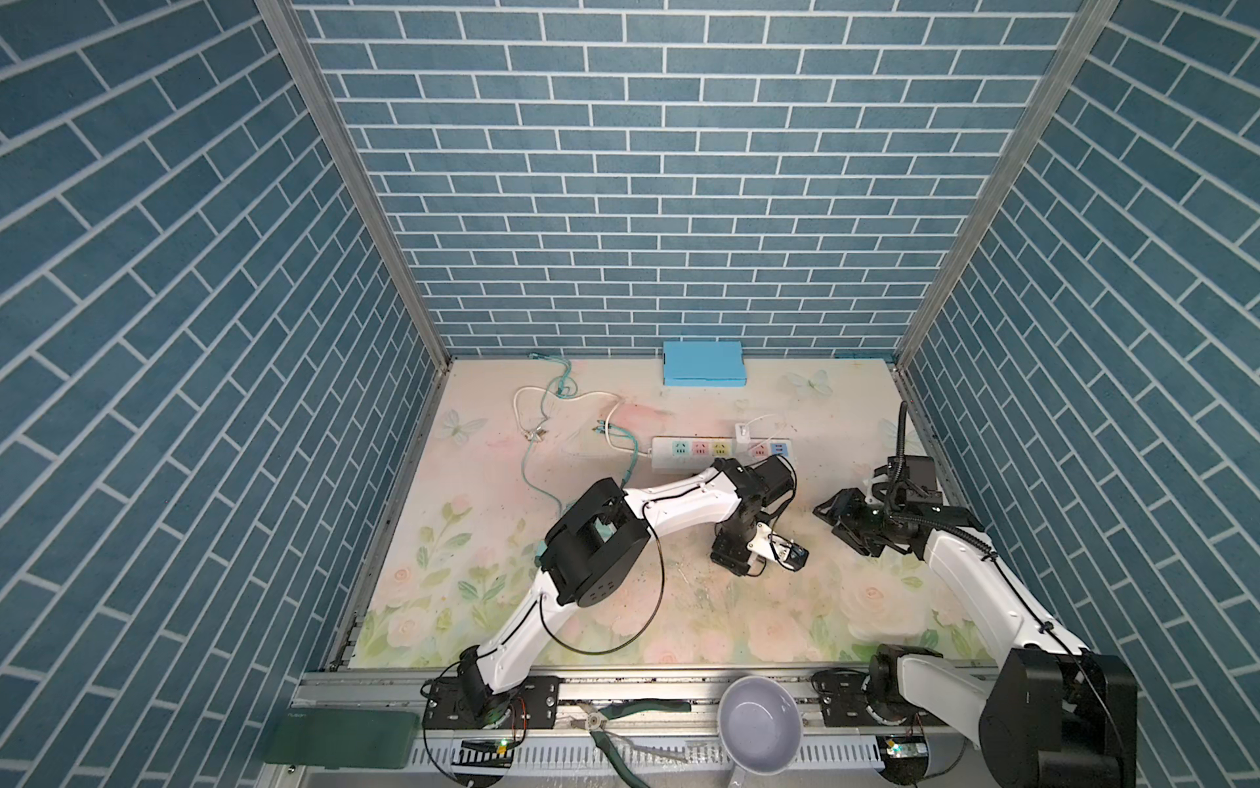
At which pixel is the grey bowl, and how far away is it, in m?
(760, 720), 0.731 m
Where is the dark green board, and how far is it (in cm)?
(331, 737), 69.5 cm
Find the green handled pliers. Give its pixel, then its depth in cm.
(594, 720), 72.5 cm
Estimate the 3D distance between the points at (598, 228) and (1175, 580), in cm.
105.3
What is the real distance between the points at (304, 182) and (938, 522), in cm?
107.4
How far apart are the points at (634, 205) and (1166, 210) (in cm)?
79.4
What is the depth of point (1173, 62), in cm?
62.8
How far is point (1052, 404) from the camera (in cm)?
80.6
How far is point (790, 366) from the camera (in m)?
1.256
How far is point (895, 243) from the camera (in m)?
1.033
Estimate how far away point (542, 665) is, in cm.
79.9
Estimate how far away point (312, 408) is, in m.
0.799
